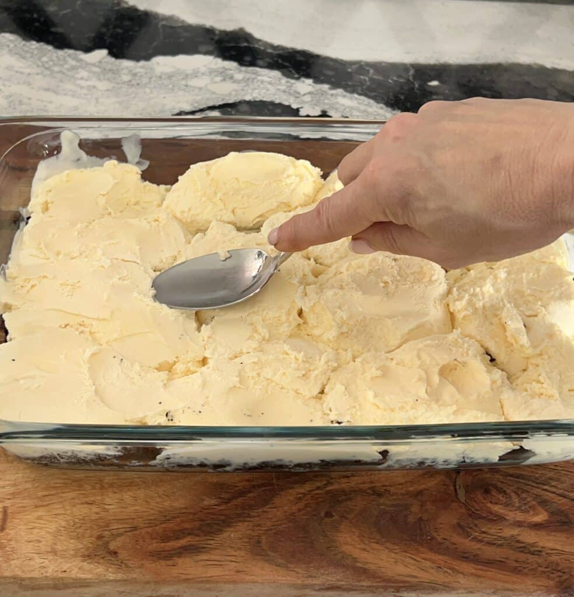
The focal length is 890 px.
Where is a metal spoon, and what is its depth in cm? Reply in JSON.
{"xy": [216, 278], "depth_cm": 48.4}
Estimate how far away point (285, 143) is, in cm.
54.6
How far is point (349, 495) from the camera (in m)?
0.452
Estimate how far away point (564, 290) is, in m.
0.485
